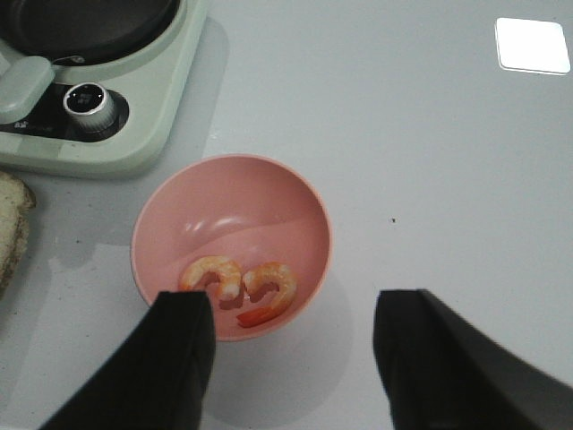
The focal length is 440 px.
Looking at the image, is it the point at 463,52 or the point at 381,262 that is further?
the point at 463,52

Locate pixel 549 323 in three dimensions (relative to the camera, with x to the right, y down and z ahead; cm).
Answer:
(19.7, 8.9, 33.1)

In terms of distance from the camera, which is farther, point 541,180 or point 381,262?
point 541,180

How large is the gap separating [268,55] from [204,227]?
0.207 meters

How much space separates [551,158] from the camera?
0.398 m

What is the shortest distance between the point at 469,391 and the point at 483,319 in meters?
0.283

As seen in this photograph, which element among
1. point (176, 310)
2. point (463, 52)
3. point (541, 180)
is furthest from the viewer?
point (463, 52)

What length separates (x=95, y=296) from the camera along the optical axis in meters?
0.341

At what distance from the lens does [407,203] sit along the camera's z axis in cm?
37.6

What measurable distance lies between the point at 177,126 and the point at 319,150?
0.439ft

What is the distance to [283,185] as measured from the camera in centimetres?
33.4

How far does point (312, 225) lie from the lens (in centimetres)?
32.6

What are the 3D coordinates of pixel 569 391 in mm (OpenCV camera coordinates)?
(47, 30, 72)

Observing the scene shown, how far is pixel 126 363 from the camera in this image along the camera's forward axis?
8.5 cm

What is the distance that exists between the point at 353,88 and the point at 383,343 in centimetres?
36.3

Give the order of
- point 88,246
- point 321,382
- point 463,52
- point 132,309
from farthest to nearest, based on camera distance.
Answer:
point 463,52, point 88,246, point 132,309, point 321,382

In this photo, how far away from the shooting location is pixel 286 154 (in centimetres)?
39.9

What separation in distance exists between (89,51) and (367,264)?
28.2 centimetres

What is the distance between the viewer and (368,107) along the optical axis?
0.423 m

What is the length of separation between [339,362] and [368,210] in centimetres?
12.6

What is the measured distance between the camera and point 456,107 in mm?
423

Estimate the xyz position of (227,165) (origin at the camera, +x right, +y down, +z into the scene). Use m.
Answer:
(-0.042, -0.029, 0.330)

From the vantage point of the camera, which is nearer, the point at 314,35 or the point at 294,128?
the point at 294,128
